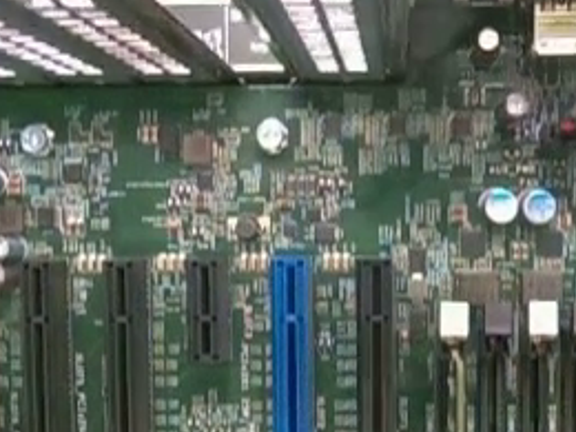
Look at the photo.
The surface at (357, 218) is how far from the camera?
About 8.5 inches.

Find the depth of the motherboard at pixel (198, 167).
About 8.8 inches.

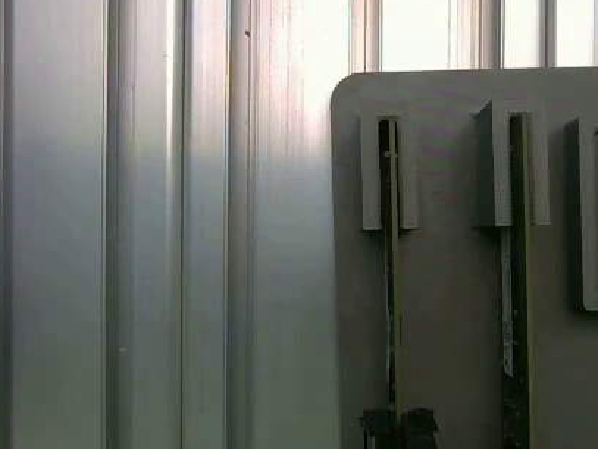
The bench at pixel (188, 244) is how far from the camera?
About 7.6 inches.

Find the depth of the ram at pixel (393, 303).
About 6.6 inches.

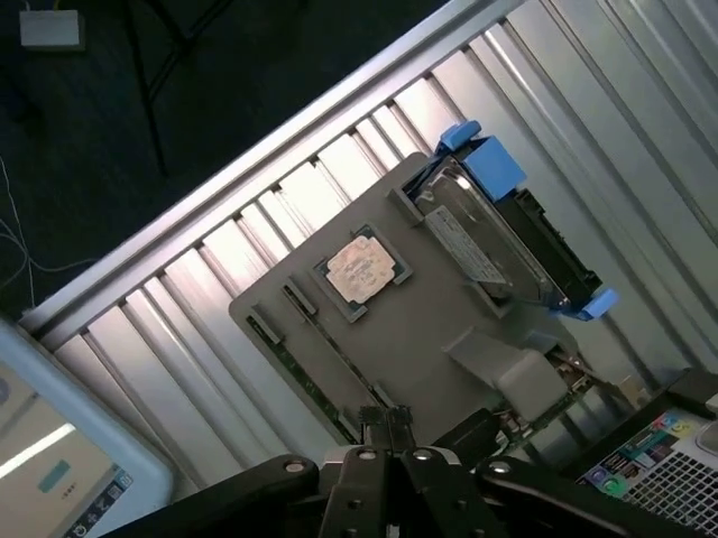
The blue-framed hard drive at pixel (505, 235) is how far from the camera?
About 8.7 inches.

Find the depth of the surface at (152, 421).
About 14.5 inches.

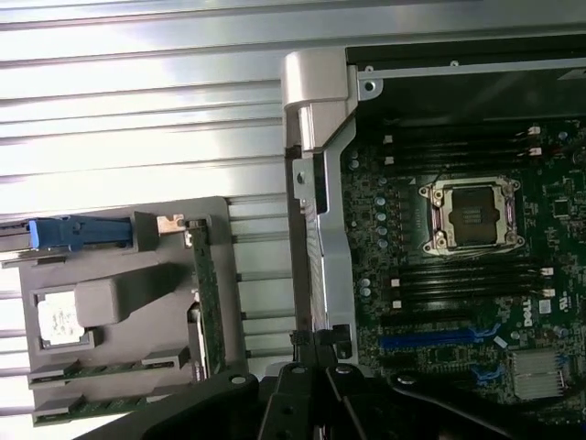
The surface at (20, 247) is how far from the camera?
About 8.5 inches.

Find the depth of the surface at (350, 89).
About 8.2 inches.

